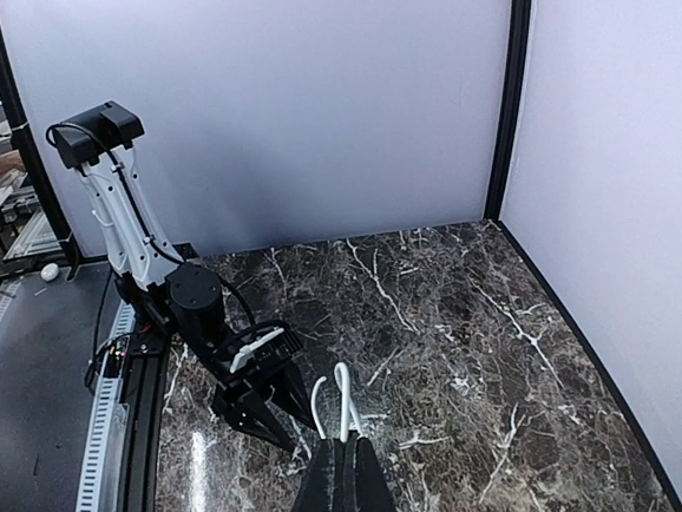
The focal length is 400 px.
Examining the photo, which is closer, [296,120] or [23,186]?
[296,120]

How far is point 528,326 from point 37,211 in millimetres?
1364

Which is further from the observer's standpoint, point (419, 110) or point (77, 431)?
point (419, 110)

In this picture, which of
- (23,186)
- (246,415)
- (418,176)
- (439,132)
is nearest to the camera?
(246,415)

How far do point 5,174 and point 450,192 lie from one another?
56.84 inches

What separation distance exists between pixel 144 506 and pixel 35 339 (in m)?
0.443

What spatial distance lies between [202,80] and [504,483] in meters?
0.803

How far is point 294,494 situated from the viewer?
0.456m

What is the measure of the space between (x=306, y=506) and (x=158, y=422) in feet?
1.900

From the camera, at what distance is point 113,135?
1.342ft

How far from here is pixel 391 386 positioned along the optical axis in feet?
1.916

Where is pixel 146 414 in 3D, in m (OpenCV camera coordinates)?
(-0.298, 0.245, 0.542)

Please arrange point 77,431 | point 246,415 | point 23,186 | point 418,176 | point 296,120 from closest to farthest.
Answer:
point 246,415, point 77,431, point 296,120, point 418,176, point 23,186

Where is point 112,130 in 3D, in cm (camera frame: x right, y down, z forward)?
(-26.8, -14.6, 40.7)

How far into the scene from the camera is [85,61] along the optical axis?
579mm

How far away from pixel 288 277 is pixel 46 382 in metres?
0.510

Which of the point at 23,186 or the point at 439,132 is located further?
the point at 23,186

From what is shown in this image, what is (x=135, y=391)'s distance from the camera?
0.573 metres

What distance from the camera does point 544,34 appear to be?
615 millimetres

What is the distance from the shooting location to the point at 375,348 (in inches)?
25.21

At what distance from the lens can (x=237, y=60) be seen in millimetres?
648

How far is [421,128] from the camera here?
0.798 metres

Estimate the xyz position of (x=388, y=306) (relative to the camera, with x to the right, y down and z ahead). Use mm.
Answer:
(85, 89, 710)
